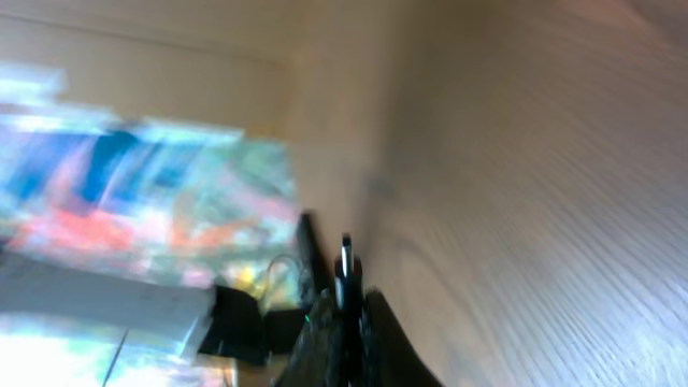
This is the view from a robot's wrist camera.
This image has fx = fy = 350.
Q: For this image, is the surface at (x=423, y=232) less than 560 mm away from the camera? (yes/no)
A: Yes.
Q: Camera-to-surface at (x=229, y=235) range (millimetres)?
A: 1076 mm.
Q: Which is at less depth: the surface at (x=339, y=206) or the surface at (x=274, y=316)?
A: The surface at (x=274, y=316).
